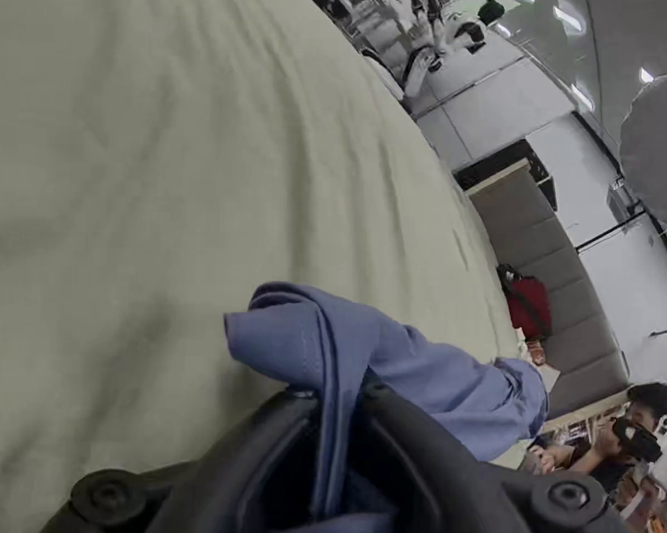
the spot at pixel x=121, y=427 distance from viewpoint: 7.5 cm.
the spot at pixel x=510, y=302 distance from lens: 104.1 cm.
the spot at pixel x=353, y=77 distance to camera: 54.9 cm.
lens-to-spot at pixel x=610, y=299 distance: 470.8 cm.
